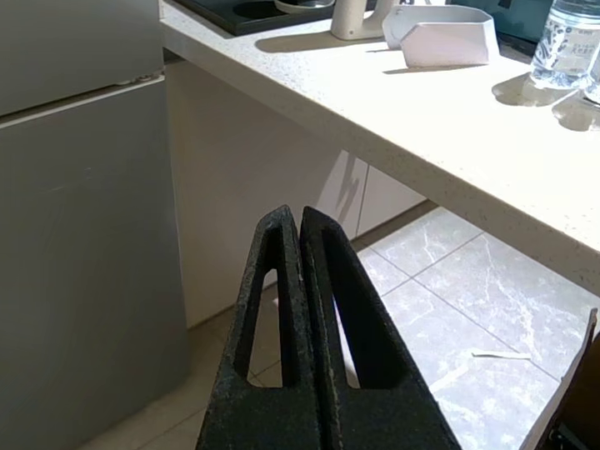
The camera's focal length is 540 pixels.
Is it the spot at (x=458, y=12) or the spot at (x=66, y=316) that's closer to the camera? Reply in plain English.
Closer: the spot at (x=458, y=12)
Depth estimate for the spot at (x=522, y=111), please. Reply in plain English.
64.5 centimetres or so.
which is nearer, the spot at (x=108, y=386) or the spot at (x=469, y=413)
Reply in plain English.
The closer one is the spot at (x=108, y=386).
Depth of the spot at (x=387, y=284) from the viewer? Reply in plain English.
The depth is 154.4 centimetres.
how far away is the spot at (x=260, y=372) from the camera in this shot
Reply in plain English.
Close to 127.1 centimetres.
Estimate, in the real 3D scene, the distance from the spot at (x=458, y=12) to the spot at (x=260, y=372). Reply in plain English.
Straight line: 87.6 centimetres.
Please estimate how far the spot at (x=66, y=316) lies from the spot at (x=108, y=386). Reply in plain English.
It comes to 24.0 centimetres.
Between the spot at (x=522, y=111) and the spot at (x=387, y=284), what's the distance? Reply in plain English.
My estimate is 94.7 centimetres.
